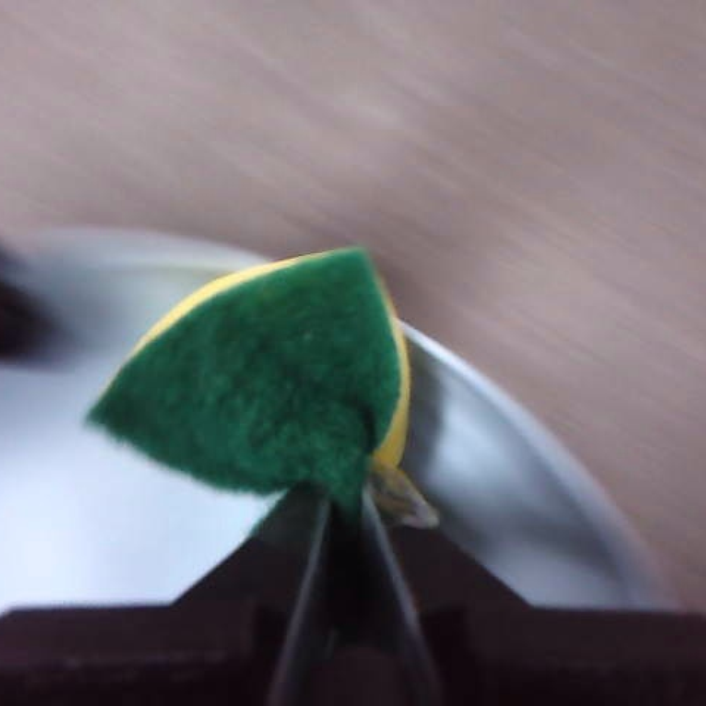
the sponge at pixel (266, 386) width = 6.2 centimeters.
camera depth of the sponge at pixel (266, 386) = 13.8 centimeters.
